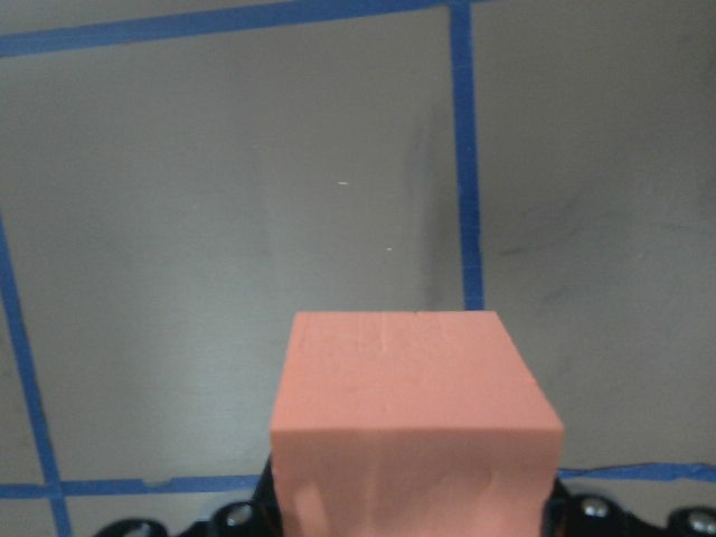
Q1. The spot at pixel <481, 401> from the spot at pixel <505, 515>, distance?
A: 1.3 centimeters
B: 8.2 centimeters
C: 4.4 centimeters
D: 2.4 centimeters
A1. D

Q2. How far into the scene is the spot at pixel <481, 401>, counting from the camera?
A: 11.0 centimeters
B: 17.3 centimeters
C: 43.1 centimeters
D: 27.3 centimeters
A2. A

Q3. Need to know the nearer one: the spot at pixel <505, 515> or the spot at pixel <3, 220>.
A: the spot at pixel <3, 220>
B: the spot at pixel <505, 515>
A3. B

Q4. Between the spot at pixel <3, 220> and the spot at pixel <37, 518>, how far is it?
A: 17.5 centimeters
B: 33.4 centimeters
A4. A

Q5. Between the spot at pixel <330, 416> and the spot at pixel <493, 66>, what's the distance?
A: 33.0 centimeters
B: 18.9 centimeters
C: 10.9 centimeters
A5. B

